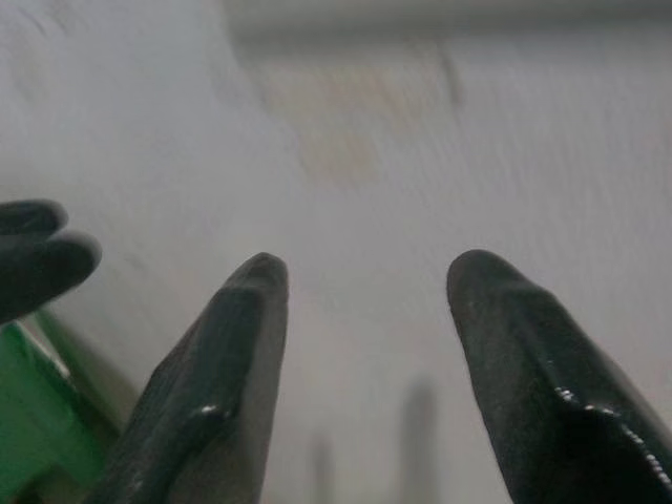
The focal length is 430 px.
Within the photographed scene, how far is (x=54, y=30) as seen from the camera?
26.3 centimetres

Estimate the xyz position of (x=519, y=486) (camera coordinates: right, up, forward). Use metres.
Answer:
(0.029, -0.038, 0.067)

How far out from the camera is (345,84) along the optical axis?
0.145 meters

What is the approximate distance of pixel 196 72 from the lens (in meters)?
0.191

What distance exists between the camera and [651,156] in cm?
10.2

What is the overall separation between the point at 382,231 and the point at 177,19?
126 mm

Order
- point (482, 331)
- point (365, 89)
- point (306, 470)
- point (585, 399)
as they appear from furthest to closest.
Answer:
point (306, 470) > point (365, 89) > point (482, 331) > point (585, 399)

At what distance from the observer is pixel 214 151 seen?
0.703ft

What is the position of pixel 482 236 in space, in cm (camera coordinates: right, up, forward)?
(4.8, 0.4, 14.2)

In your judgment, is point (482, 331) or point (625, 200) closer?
point (482, 331)

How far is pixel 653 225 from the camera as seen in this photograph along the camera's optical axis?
4.31 inches

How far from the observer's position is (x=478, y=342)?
0.082 m

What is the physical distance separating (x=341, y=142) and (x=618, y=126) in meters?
0.088

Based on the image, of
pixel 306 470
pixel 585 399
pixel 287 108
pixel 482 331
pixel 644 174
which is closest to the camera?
pixel 585 399

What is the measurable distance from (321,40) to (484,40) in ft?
0.182

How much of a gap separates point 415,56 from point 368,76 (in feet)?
0.061

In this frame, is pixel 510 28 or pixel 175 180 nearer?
pixel 510 28

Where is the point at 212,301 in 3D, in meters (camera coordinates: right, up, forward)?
(-0.022, -0.009, 0.074)

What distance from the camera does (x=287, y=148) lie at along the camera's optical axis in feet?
0.588

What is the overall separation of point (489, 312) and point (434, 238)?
0.256 ft

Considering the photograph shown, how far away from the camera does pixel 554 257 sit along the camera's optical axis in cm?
13.0

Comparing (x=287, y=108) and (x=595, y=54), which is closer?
(x=595, y=54)
